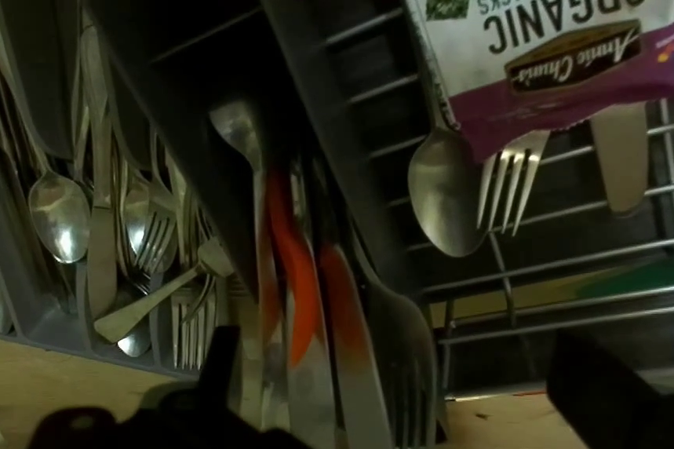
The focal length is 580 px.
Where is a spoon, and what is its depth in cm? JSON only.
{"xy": [442, 181], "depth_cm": 28.5}
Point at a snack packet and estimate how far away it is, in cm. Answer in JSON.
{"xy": [537, 61], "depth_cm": 21.8}
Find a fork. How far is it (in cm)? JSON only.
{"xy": [516, 162], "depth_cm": 26.7}
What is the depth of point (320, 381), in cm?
20.6
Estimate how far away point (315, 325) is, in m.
0.216
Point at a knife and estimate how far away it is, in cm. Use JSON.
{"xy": [621, 120], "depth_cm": 25.0}
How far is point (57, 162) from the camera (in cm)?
40.9
